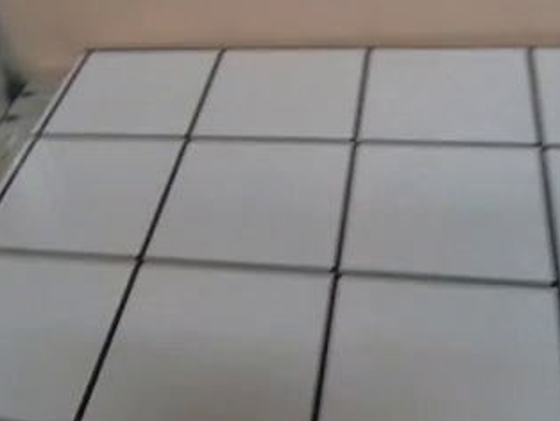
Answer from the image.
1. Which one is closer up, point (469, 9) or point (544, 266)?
point (544, 266)
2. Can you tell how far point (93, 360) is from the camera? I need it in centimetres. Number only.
31.3
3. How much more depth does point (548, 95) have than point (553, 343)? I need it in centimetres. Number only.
12.6
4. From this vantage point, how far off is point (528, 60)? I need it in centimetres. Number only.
45.4
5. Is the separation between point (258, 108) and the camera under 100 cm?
yes
